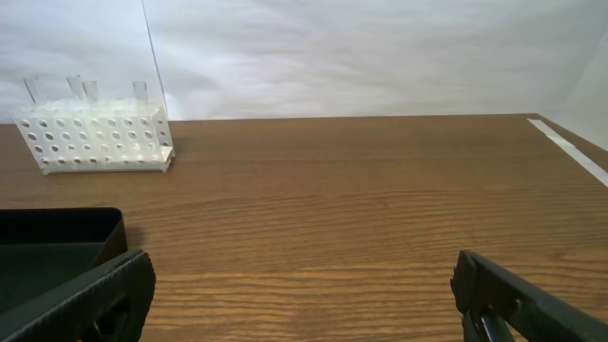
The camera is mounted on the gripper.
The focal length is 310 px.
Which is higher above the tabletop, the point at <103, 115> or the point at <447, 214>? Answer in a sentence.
The point at <103, 115> is higher.
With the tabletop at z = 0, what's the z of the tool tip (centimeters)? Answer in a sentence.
The drop is 17.0 centimetres.
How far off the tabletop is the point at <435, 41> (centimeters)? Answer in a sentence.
It's 14.5 centimetres up.
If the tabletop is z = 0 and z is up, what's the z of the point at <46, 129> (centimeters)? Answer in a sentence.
It's 7.0 centimetres up.
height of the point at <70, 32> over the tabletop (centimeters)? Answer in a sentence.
Its height is 16.3 centimetres.
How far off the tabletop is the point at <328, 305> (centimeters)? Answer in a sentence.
Its height is 0.0 centimetres.
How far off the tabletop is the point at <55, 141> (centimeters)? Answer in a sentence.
Its height is 5.2 centimetres.
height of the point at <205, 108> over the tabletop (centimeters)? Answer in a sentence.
Its height is 2.5 centimetres.
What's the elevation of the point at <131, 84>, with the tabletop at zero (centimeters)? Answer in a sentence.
Its height is 7.3 centimetres.
